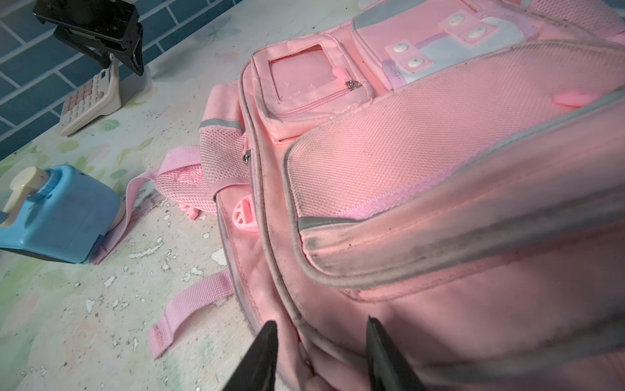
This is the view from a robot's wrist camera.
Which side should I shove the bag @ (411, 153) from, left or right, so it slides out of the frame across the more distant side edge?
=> Right.
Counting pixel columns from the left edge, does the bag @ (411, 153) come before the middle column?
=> No.
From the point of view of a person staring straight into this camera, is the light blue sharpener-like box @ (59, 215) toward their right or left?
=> Right.
